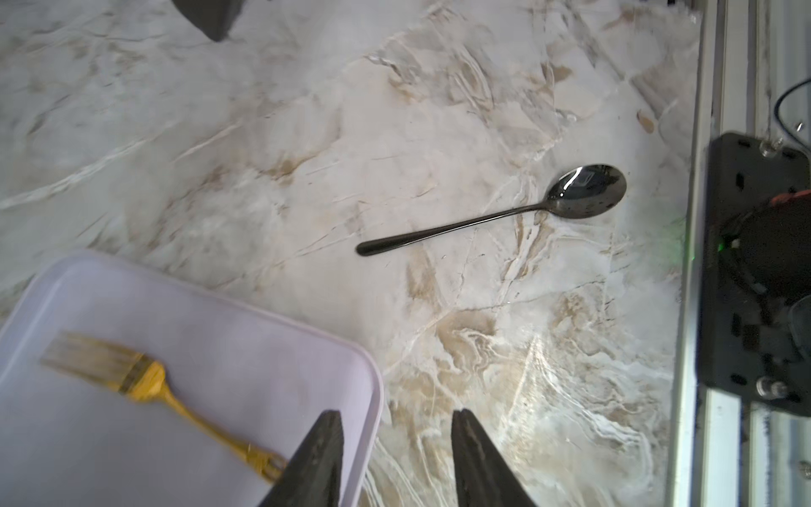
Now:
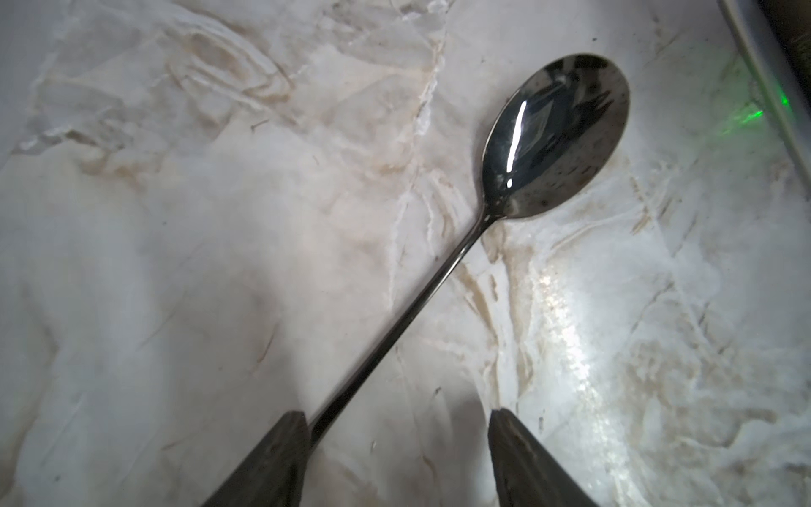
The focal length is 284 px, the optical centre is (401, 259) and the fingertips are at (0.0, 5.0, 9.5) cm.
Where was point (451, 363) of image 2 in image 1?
[494, 249]
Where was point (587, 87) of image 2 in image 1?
[611, 180]
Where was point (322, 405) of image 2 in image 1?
[430, 227]
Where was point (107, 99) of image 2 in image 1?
[415, 63]
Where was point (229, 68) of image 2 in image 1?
[472, 85]
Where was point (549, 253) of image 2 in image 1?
[560, 237]
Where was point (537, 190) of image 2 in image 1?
[569, 205]
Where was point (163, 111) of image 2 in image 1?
[435, 82]
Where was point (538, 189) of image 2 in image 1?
[570, 205]
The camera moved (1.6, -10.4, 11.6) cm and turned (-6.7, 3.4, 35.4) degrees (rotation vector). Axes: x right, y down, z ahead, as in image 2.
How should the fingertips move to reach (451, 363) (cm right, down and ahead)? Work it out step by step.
Same point in image 1: (494, 249)
Lens distortion: small
Corrected for the turn = (494, 249) rotated by (6.7, -3.4, -35.4) degrees = (446, 170)
Shift in y = 170 - 363 = -193 px
Pixels from centre = 170 - 259 = -89 px
Depth = (focal length · move down - pixels from centre · move ahead) / shift = (284 · (-10.4) - (-89) · 11.6) / (-193) = (-2953.6 - (-1032.4)) / (-193) = -1921.2 / (-193) = 10.0 cm
Right of the camera ≈ 1.8 cm
Down from the camera ≈ 3.4 cm
From the fingertips = (right, down, depth) - fingertips = (1.8, 3.4, 10.0) - (0.0, 5.0, 9.5) = (1.8, -1.6, 0.5) cm
Is that point where the fingertips would close? maybe
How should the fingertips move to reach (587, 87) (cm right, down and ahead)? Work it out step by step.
Same point in image 1: (611, 180)
Lens distortion: small
Corrected for the turn = (611, 180) rotated by (6.7, -3.4, -35.4) degrees = (504, 41)
Shift in x = 504 - 587 = -83 px
Pixels from centre = 504 - 401 = 103 px
Depth = (focal length · move right - pixels from centre · move ahead) / shift = (284 · 1.6 - 103 · 11.6) / (-83) = (454.4 - 1194.8) / (-83) = -740.4 / (-83) = 8.9 cm
Right of the camera ≈ 5.8 cm
Down from the camera ≈ -5.1 cm
From the fingertips = (right, down, depth) - fingertips = (5.8, -5.1, 8.9) - (0.0, 5.0, 9.5) = (5.8, -10.1, -0.6) cm
Is that point where the fingertips would close? no
